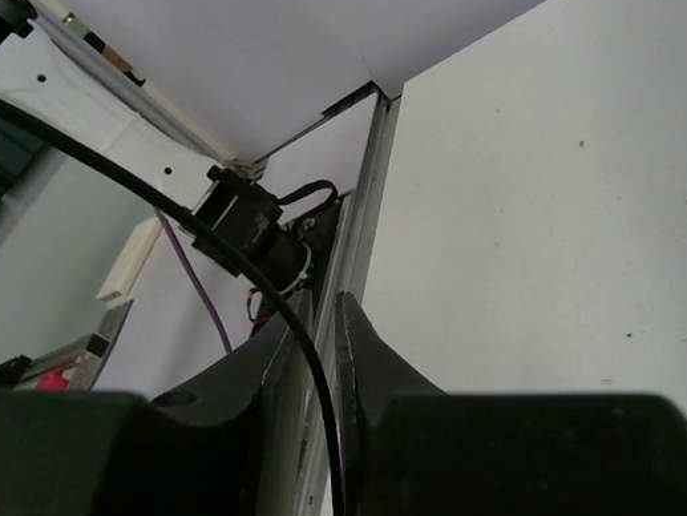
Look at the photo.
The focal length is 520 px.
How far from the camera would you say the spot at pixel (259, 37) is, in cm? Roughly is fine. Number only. 70
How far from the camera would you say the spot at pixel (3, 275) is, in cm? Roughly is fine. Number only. 201
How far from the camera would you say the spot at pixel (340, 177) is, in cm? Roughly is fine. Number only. 64
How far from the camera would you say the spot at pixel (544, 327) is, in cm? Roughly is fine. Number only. 33
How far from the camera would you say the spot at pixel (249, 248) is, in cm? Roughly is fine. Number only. 49
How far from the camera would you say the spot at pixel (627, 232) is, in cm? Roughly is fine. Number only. 33
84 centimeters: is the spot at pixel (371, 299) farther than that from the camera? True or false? False.
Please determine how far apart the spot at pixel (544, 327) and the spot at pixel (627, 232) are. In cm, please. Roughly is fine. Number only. 8
